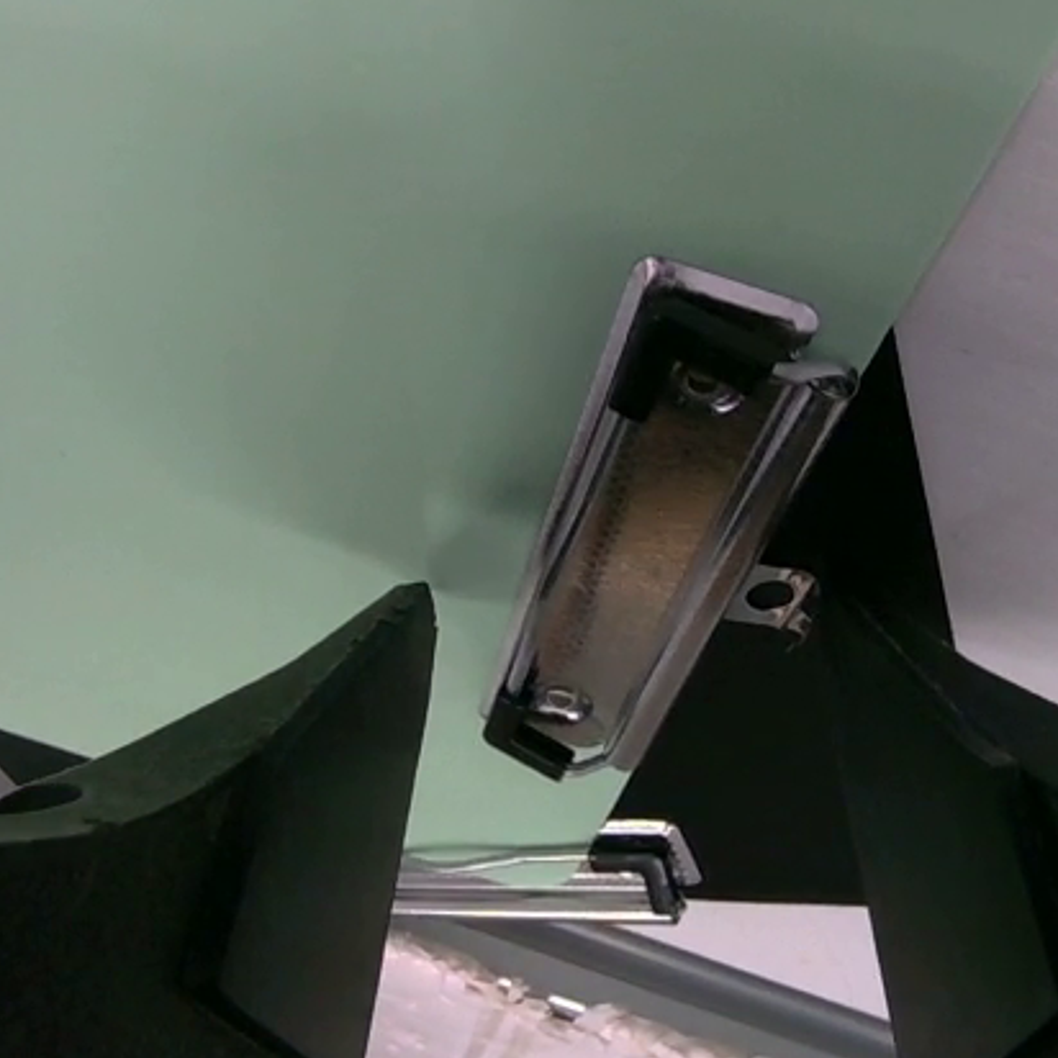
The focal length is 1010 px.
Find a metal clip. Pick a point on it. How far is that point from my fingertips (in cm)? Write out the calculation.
Where the fingertips would meet: at (625, 623), depth ≈ 14.9 cm
Metal clip: at (710, 417), depth ≈ 12.3 cm
Ahead = object depth − fingertip depth = 12.3 − 14.9 = -2.6 cm
Right of the fingertips ≈ 1.1 cm
Down from the fingertips ≈ -2.9 cm
Total distance = √(ahead² + right² + down²) = √((-2.6)² + 1.1² + (-2.9)²) = 4.0 cm
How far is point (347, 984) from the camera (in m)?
0.107
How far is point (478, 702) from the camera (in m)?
0.178
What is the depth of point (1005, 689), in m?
0.102
